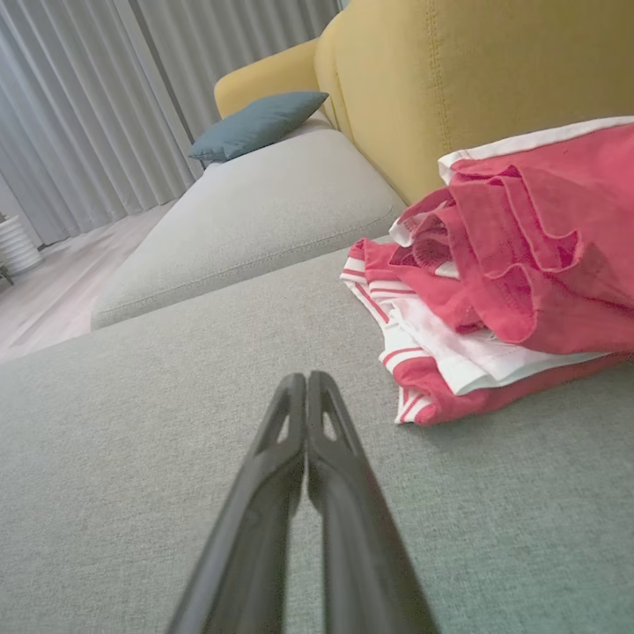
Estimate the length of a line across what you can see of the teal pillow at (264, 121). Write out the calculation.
True size ≈ 60.1 cm
Edge pixels: (193, 157), (323, 92)
Size in pixels = √((323 − 193)² + (157 − 92)²) = 145 px
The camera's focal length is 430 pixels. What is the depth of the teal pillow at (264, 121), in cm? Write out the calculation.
Distance from the camera = focal length × true size ÷ size in pixels = 430 × 60.1 ÷ 145 = 178.2 cm
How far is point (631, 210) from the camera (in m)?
0.22
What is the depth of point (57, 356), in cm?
45.9
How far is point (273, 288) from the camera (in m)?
0.41
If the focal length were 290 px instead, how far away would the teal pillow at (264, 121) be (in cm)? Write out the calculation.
Distance from the camera = focal length × true size ÷ size in pixels = 290 × 60.1 ÷ 145 = 120.2 cm
